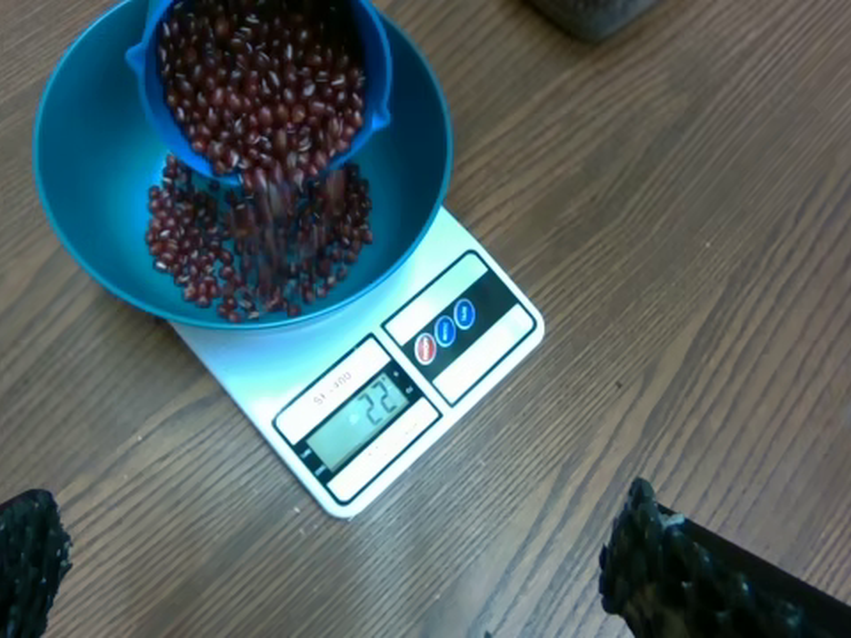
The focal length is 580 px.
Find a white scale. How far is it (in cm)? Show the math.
Pixel: (353, 383)
Edges: (257, 426), (477, 243)
Size in pixels = √((477 - 257)² + (426 - 243)²) = 286 px
Real size ≈ 15.1 cm
Depth = focal length · real size / size in pixels = 580 · 15.1 / 286 = 30.6 cm
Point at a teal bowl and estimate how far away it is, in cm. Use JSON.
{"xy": [98, 144], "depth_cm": 26.4}
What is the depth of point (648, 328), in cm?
32.7
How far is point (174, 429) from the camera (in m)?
0.294
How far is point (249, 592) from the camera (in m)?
0.275
